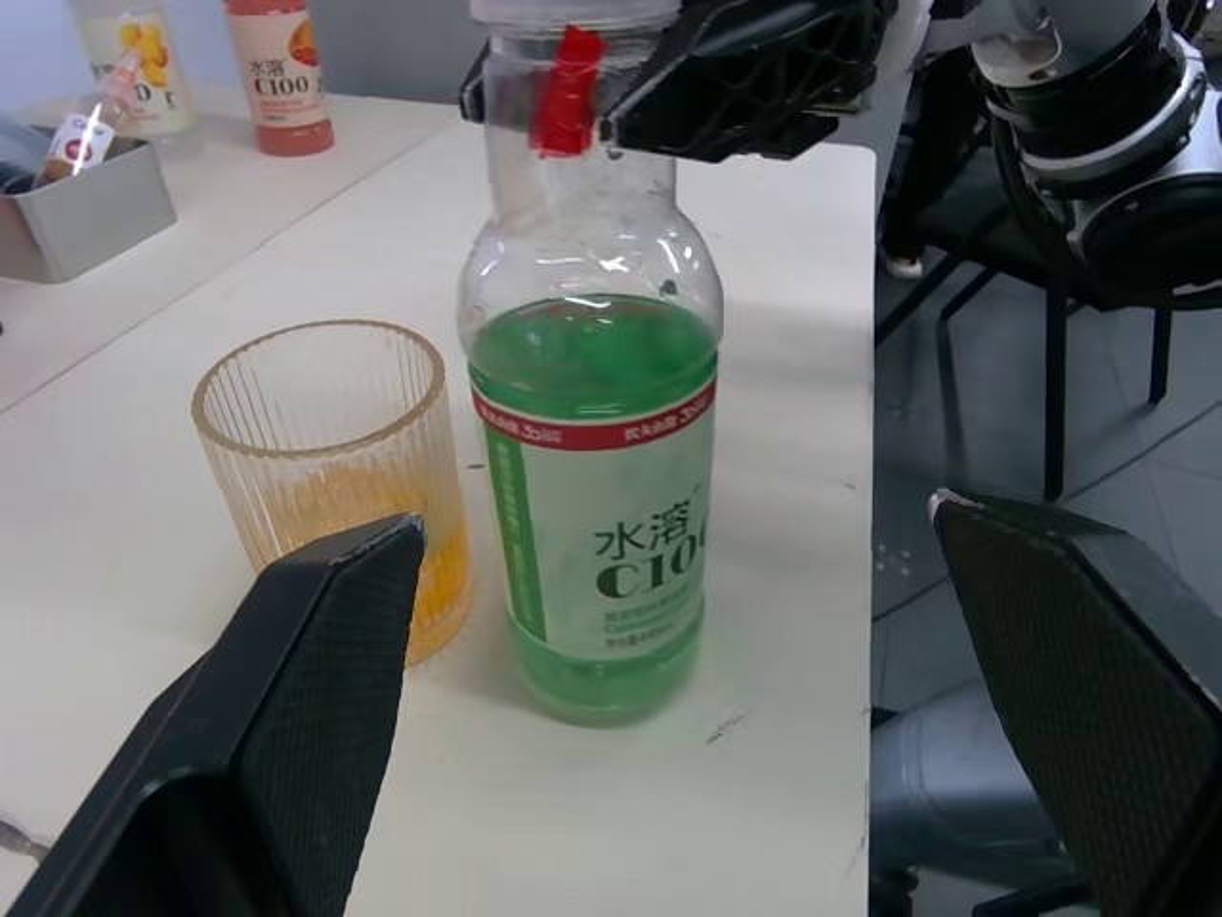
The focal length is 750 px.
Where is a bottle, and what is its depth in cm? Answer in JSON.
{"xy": [592, 287], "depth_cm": 16.4}
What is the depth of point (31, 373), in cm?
37.2
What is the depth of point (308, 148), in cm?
61.6
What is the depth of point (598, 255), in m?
0.163
